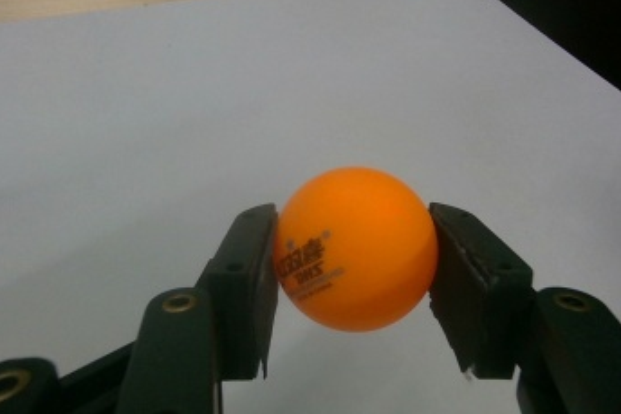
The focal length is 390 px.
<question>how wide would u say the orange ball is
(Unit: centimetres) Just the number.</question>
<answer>3.3</answer>
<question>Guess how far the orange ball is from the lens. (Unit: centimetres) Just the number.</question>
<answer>7.1</answer>
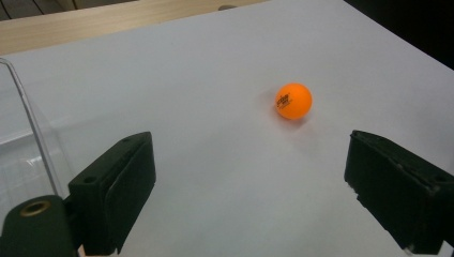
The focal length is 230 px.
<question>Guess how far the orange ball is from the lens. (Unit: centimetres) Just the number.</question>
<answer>24.1</answer>
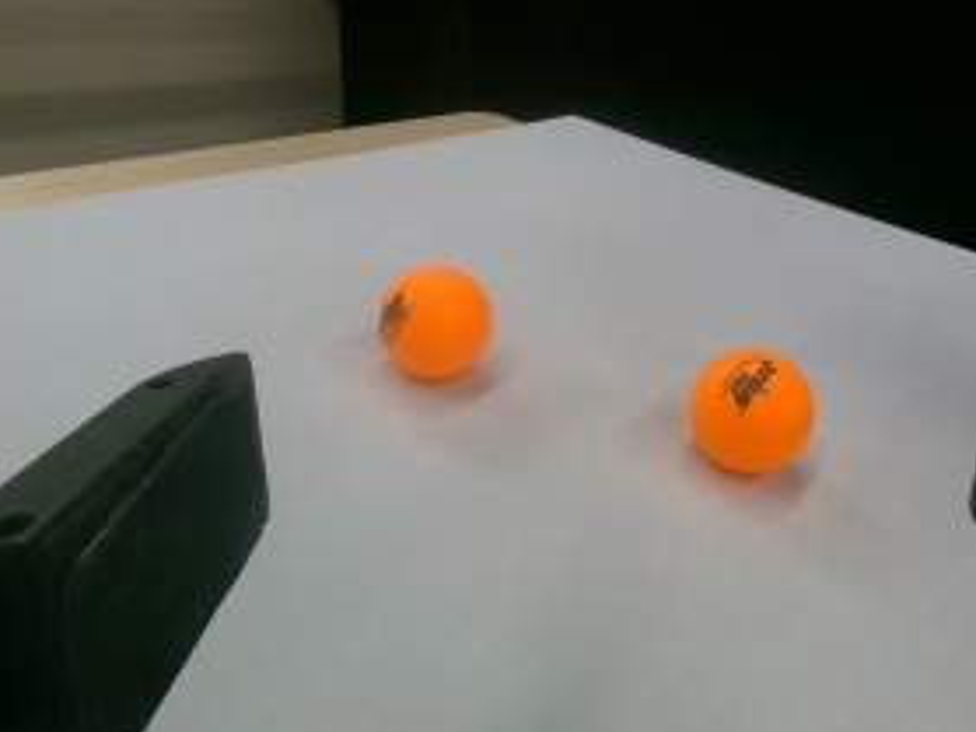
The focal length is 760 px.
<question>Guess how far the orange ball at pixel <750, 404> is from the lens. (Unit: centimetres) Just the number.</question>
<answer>22.8</answer>
